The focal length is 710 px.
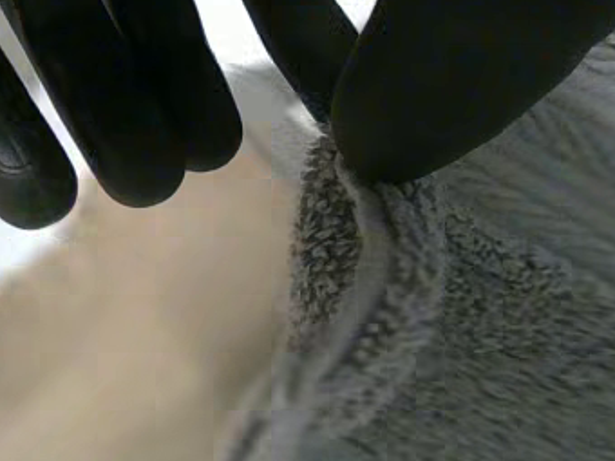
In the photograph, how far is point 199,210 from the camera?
0.317m

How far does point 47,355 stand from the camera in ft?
1.220

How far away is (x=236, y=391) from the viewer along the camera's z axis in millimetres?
230

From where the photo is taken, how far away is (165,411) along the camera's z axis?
22.7 cm

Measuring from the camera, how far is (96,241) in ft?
1.257

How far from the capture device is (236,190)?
1.008 ft

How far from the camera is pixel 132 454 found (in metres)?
0.226

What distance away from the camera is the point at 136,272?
32.9 cm
